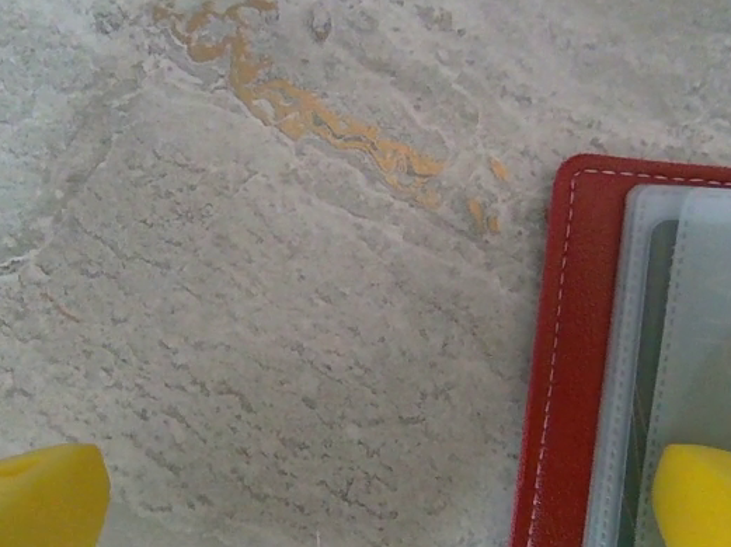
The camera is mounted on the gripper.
Figure out the distance from the fingertips to the red card holder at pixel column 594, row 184. Answer in centimetres. Roughly is fine.
=> It's 7 cm.
